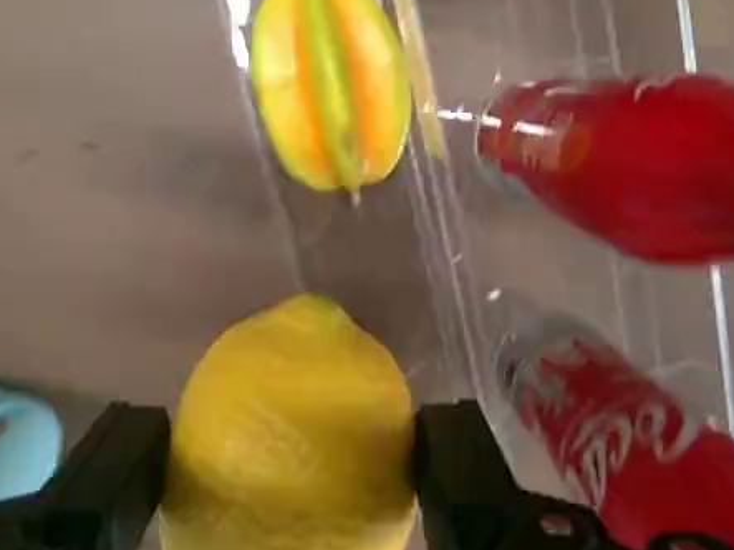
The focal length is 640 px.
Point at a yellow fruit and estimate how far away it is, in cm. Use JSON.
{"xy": [328, 78], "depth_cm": 27.3}
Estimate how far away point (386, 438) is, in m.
0.13
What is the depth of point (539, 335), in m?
0.27
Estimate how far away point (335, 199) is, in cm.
35.3
